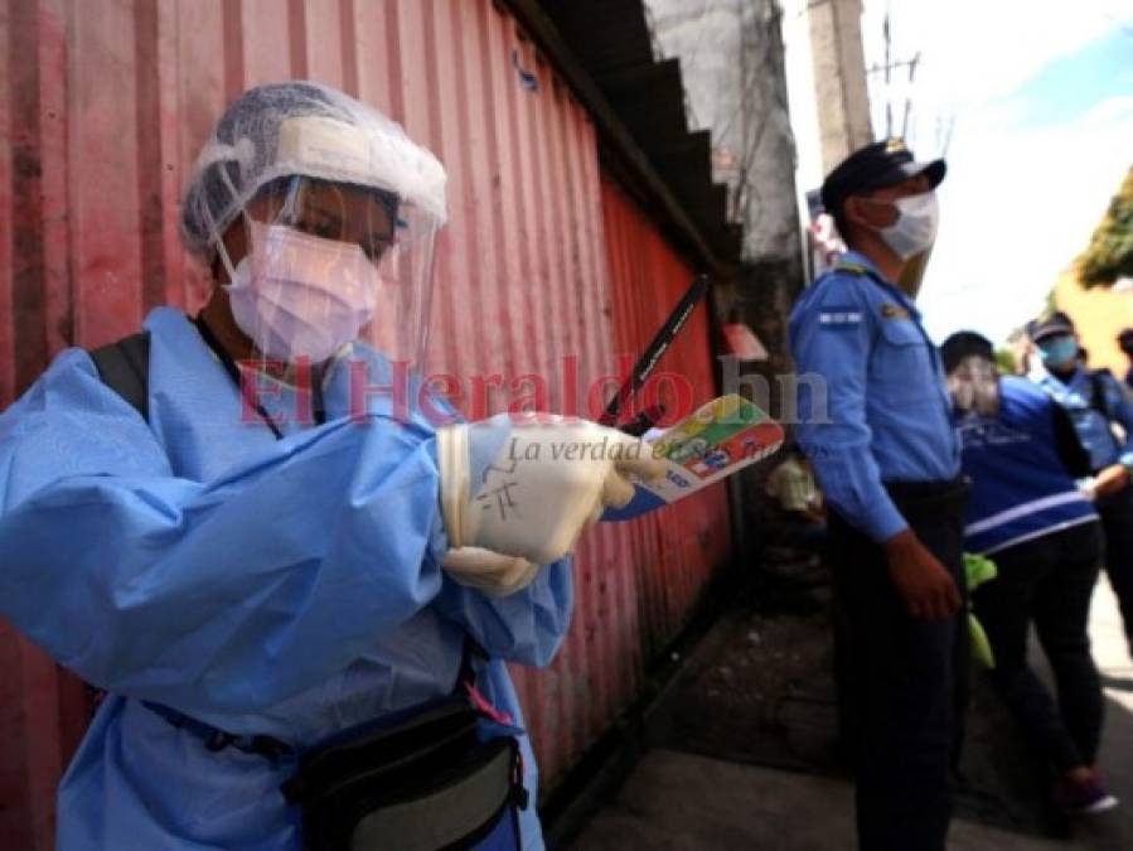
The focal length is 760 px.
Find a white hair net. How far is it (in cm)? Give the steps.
Pixel: (305, 150)
Opposite edges: (194, 168), (424, 148)
Apparent size = sqrt((424 - 194)^2 + (168 - 148)^2) = 231 px
Real size ≈ 21.4 cm
Distance from the camera = focal length * real size / apparent size = 760 * 21.4 / 231 = 70.4 cm
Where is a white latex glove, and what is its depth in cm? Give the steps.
Pixel: (533, 482)
Opposite edges: (442, 494), (662, 464)
Apparent size = sqrt((662 - 442)^2 + (494 - 464)^2) = 222 px
Real size ≈ 14.3 cm
Distance from the camera = focal length * real size / apparent size = 760 * 14.3 / 222 = 49.0 cm
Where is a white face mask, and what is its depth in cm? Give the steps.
Pixel: (300, 293)
Opposite edges: (228, 274), (373, 312)
Apparent size = sqrt((373 - 228)^2 + (312 - 274)^2) = 150 px
Real size ≈ 13.6 cm
Distance from the camera = focal length * real size / apparent size = 760 * 13.6 / 150 = 68.9 cm
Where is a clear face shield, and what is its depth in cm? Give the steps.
Pixel: (332, 272)
Opposite edges: (218, 250), (430, 290)
Apparent size = sqrt((430 - 218)^2 + (290 - 250)^2) = 216 px
Real size ≈ 19.8 cm
Distance from the camera = focal length * real size / apparent size = 760 * 19.8 / 216 = 69.7 cm
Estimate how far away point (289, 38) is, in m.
1.06
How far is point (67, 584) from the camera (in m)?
0.45
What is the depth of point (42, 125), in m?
0.74
